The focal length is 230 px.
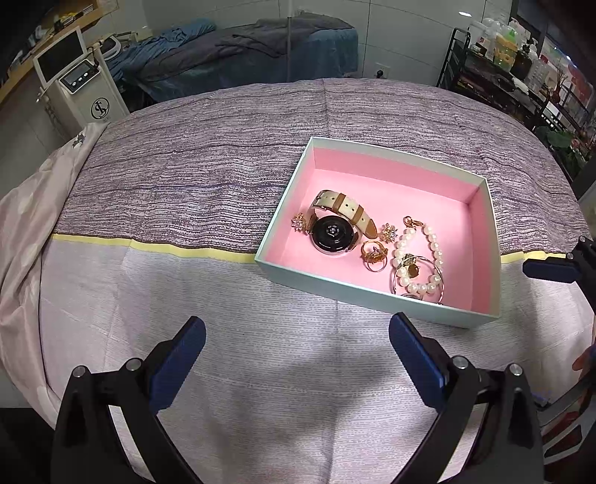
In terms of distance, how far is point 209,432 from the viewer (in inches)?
5.58

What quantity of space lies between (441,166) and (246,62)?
890mm

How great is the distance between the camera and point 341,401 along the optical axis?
0.153 metres

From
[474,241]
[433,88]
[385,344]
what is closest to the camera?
[385,344]

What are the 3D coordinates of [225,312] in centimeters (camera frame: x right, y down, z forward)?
(-6.5, 5.6, 19.6)

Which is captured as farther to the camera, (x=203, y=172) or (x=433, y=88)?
(x=433, y=88)

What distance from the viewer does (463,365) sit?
0.063 meters

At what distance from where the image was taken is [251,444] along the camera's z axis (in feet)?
0.452

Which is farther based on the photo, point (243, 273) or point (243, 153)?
point (243, 153)

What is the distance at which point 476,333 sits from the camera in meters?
0.157

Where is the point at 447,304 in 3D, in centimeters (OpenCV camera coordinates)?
(14.1, 5.0, 17.6)

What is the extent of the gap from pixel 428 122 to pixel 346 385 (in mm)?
392

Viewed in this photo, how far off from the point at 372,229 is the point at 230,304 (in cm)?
14.2

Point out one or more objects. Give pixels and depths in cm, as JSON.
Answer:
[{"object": "cloth", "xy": [261, 372], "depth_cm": 16.9}, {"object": "box", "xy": [358, 294], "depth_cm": 16.2}, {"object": "watch", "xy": [333, 235], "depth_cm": 21.3}]

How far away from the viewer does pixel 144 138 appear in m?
0.334

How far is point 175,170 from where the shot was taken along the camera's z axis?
11.21 inches

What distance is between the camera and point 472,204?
0.204m

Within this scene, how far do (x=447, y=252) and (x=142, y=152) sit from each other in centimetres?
48.5
